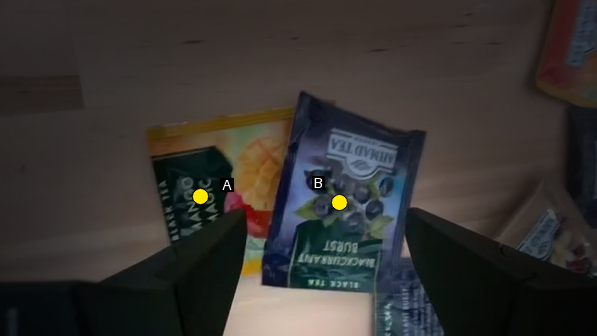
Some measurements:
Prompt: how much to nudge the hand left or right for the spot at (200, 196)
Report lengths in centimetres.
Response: 5.0 cm to the left

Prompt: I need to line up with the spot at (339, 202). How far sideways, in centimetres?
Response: 0.6 cm to the right

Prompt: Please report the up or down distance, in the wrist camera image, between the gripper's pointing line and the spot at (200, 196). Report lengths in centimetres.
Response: 0.4 cm up

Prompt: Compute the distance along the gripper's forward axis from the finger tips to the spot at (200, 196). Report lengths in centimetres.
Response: About 1.3 cm

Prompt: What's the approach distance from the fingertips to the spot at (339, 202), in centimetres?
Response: About 1.8 cm

